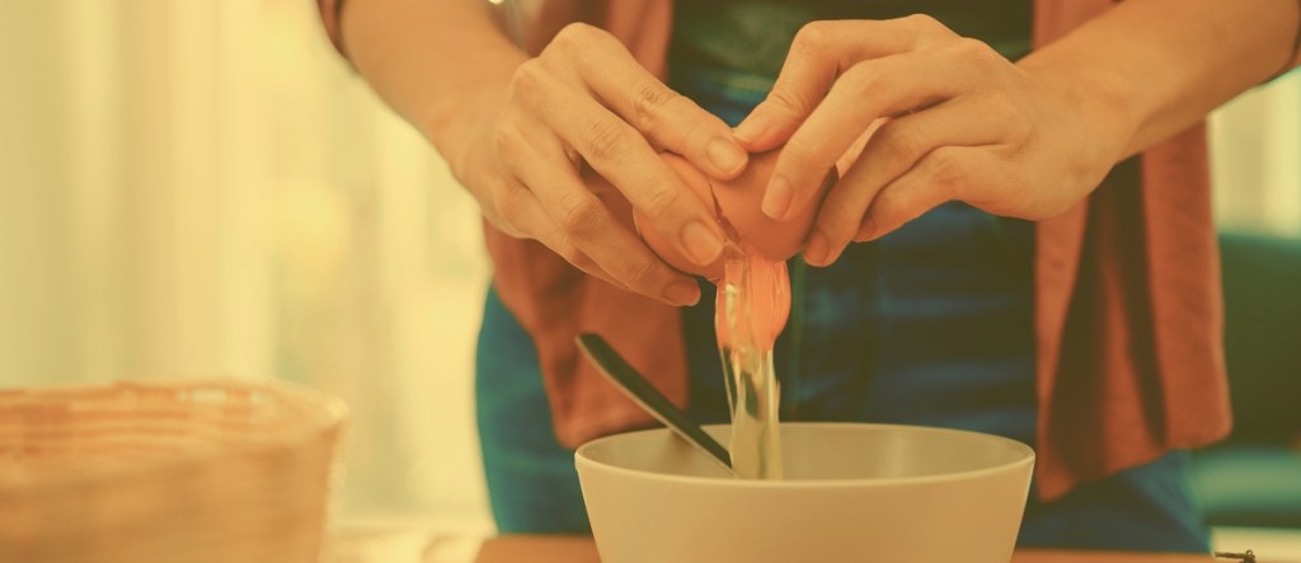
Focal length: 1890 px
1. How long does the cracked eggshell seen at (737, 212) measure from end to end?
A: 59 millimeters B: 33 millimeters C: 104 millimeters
A
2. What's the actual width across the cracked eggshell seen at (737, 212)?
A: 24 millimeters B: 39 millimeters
B
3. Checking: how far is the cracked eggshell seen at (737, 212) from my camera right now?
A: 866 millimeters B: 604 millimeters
B
